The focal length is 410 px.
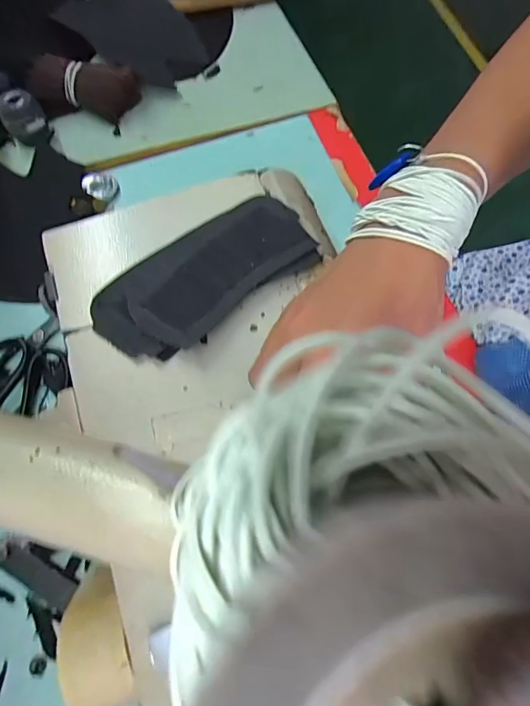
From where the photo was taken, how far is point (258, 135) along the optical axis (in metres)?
0.546

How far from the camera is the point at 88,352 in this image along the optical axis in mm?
282

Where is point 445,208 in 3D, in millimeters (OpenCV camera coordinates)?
(86, -69, 194)

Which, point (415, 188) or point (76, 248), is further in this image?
point (76, 248)

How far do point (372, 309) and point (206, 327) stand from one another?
126 mm

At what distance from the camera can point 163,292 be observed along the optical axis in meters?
0.284

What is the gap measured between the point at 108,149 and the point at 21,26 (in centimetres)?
18.9

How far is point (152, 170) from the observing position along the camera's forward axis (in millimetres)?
522

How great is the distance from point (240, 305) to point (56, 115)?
448 mm

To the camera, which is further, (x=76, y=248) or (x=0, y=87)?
(x=0, y=87)

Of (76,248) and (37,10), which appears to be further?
(37,10)

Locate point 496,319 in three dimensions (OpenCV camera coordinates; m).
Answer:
(0.219, -0.032, 0.387)

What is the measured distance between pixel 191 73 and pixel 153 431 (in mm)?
554

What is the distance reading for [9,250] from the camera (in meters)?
0.478

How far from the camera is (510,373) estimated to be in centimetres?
35.4

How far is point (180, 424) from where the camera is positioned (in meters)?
0.267

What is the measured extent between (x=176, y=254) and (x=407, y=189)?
6.53 inches

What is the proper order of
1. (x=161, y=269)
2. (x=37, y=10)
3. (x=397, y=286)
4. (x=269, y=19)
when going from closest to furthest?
(x=397, y=286) < (x=161, y=269) < (x=37, y=10) < (x=269, y=19)

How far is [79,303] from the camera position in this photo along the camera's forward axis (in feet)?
0.967

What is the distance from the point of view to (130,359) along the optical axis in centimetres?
27.9

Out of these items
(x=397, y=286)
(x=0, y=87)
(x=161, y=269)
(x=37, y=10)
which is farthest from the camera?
(x=37, y=10)

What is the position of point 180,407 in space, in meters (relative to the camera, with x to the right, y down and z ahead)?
(-0.056, 0.036, 0.271)

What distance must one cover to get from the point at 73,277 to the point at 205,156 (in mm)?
320
